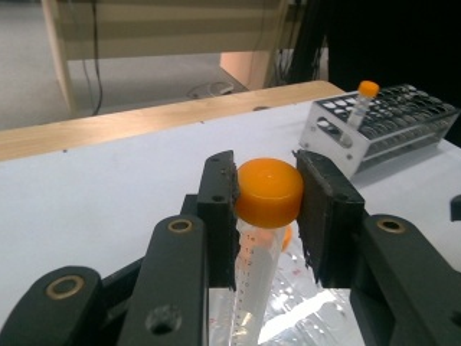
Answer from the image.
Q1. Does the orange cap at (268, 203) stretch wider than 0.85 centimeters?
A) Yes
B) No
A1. A

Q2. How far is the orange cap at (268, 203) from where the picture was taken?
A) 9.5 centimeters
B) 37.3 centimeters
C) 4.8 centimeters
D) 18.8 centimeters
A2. A

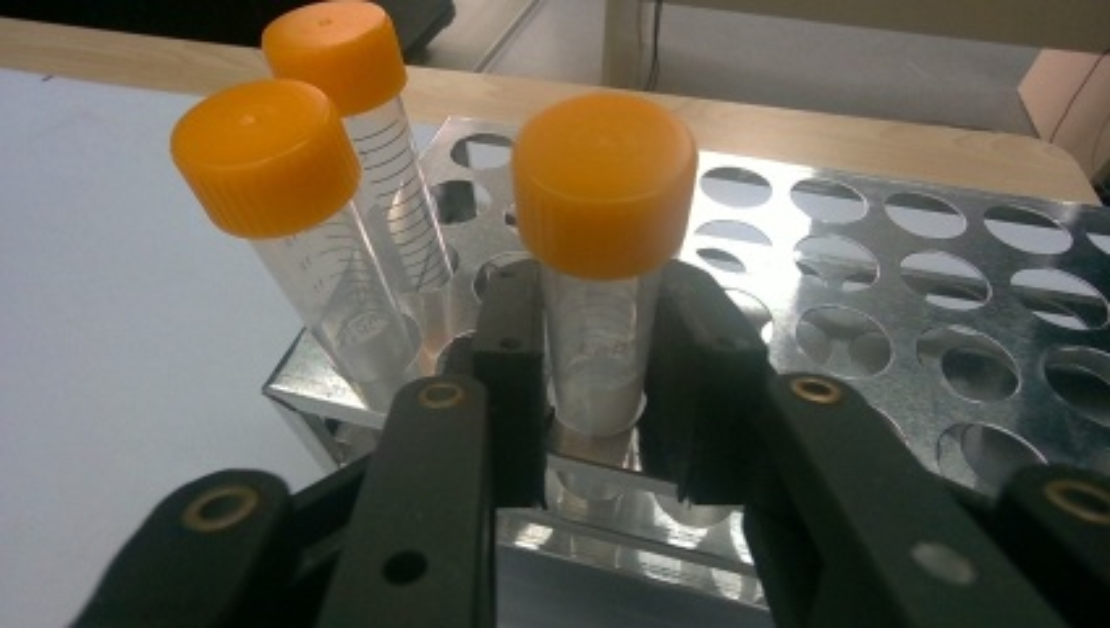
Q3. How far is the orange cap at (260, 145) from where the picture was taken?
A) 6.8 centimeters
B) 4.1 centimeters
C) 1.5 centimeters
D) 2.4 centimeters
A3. A

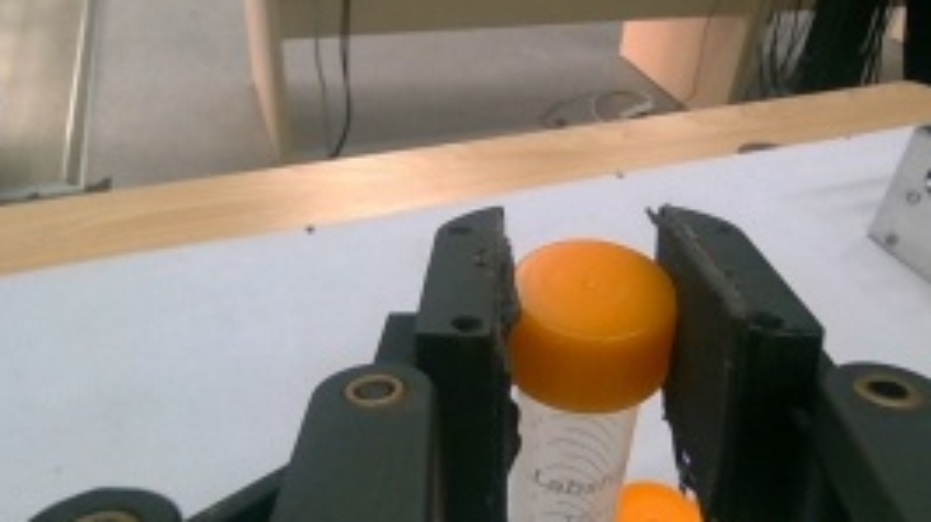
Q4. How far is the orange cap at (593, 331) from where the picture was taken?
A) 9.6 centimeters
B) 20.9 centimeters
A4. A

